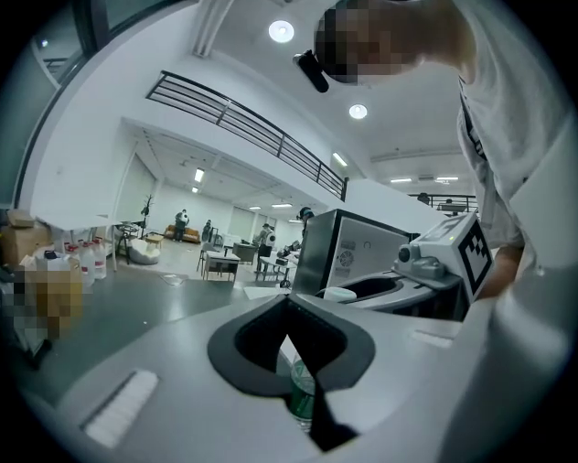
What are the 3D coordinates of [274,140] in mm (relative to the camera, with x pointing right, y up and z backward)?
(-336, 2212, -2958)

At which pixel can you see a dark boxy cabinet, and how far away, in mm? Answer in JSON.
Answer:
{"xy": [354, 253], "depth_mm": 699}

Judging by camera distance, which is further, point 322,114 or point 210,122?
point 322,114

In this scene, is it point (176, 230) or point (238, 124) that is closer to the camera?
point (238, 124)

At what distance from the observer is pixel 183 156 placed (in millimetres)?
2843

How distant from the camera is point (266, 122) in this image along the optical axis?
8.945ft

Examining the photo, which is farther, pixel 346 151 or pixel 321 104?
pixel 346 151

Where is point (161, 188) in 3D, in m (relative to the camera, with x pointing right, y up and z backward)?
(-5.781, 1.934, -4.702)

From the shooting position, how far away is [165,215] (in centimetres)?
504.5

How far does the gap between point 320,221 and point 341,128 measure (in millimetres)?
5934

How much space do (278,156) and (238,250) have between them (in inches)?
141.83

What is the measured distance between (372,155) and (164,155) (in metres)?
8.258

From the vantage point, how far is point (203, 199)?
5.992 m

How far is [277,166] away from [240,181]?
1.714m

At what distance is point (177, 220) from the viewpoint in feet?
17.752

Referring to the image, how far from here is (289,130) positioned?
3.276 meters

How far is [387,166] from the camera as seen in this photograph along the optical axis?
5.919 meters

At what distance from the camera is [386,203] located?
3766 mm
